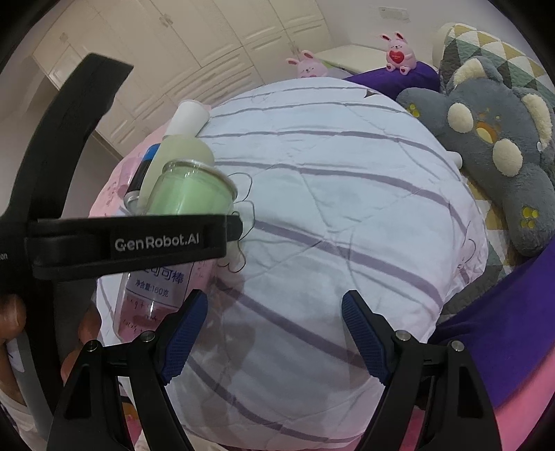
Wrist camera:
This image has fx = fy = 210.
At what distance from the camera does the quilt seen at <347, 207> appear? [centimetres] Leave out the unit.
15.2
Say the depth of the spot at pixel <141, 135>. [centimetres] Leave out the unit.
163.4
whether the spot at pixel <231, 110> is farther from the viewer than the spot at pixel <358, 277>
Yes.
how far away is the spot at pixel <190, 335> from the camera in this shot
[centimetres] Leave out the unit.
8.8
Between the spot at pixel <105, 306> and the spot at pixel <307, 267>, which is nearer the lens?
spot at pixel <307, 267>
